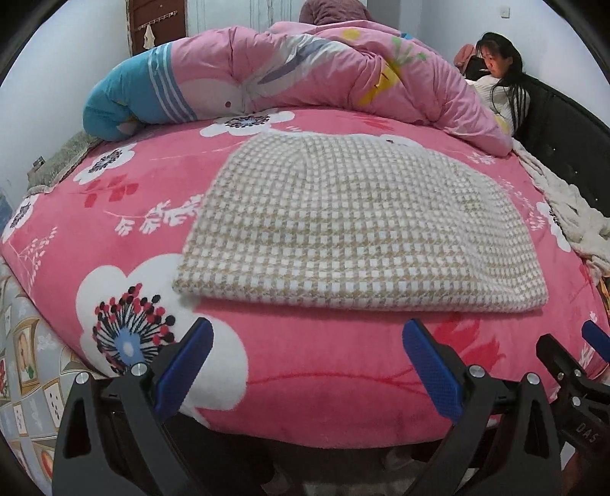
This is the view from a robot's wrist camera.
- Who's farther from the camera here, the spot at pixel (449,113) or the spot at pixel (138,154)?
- The spot at pixel (449,113).
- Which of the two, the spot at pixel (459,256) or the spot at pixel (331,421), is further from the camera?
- The spot at pixel (459,256).
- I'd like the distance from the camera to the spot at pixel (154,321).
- Approximately 191mm.
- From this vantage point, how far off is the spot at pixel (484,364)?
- Approximately 167mm.
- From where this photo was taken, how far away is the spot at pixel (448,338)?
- Approximately 188mm.
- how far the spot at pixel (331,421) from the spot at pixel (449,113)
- Approximately 810mm.
